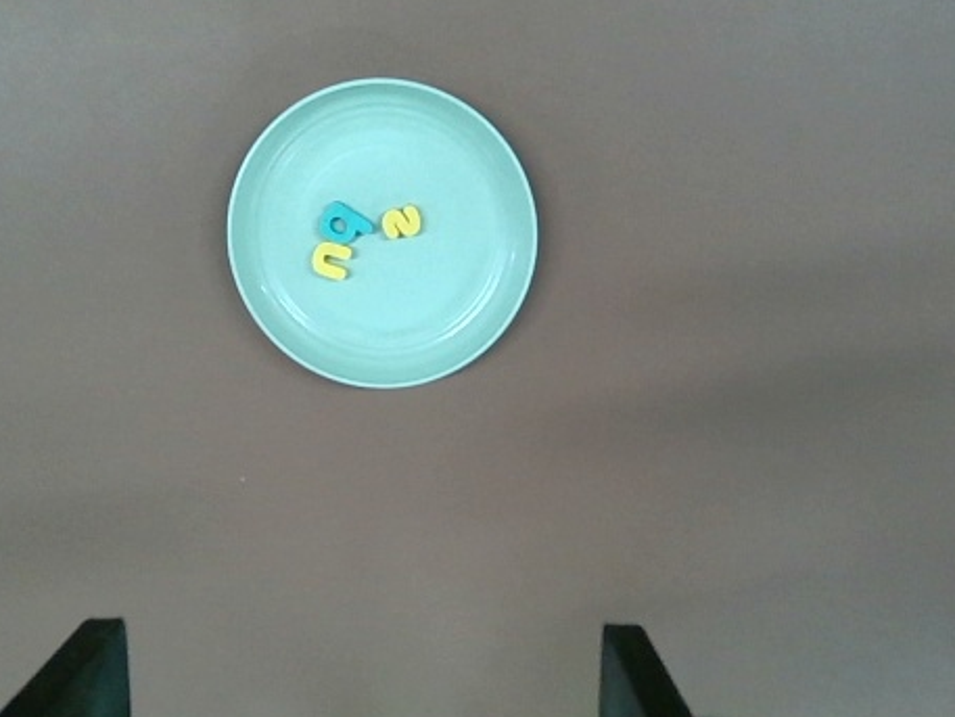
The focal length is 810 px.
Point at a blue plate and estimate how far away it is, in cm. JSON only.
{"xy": [431, 297], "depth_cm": 54.8}
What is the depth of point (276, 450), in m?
0.58
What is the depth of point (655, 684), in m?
0.12
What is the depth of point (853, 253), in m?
0.55
